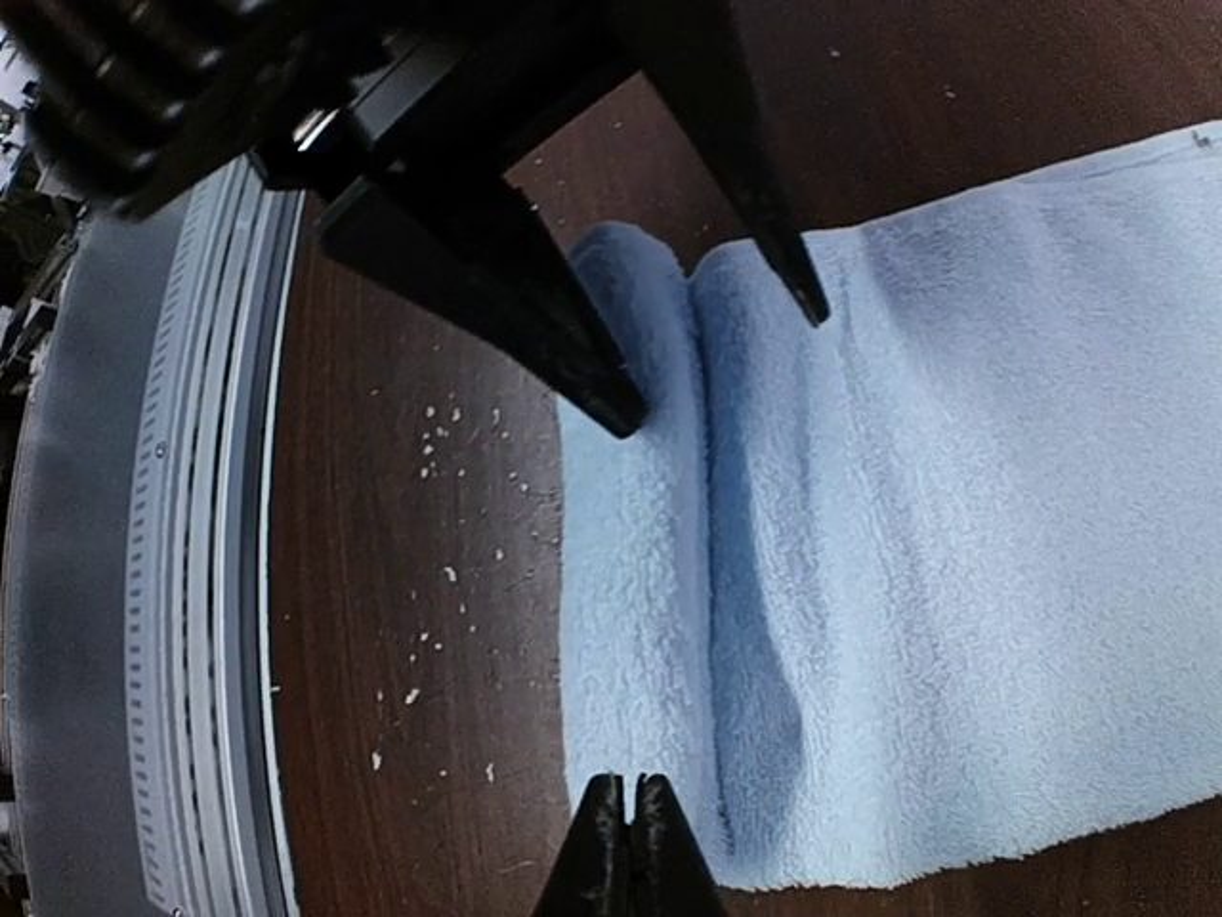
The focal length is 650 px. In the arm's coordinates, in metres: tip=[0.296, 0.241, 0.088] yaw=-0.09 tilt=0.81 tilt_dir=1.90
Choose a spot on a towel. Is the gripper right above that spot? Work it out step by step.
Towel: pixel (892, 572)
Where the gripper would land: (727, 747)
Error right in the image ~ 0.042 m
Error up in the image ~ 0.041 m
Image right, in the arm's axes = (cos(yaw), sin(yaw)) = (cos(-0.09), sin(-0.09)) = (0.996, -0.090)
Image up, in the arm's axes = (-sin(yaw), cos(yaw)) = (0.090, 0.996)
Move = error right * image right + error up * image up = 0.042 * (0.996, -0.090) + 0.041 * (0.090, 0.996) = (0.046, 0.037) m
Goal = tip + move = (0.296, 0.241) + (0.046, 0.037) = (0.342, 0.278) m
Length of the move = sqrt(0.046**2 + 0.037**2) = 0.059 m
Lined up (within 0.02 m)? 0.059 >= 0.02, so no
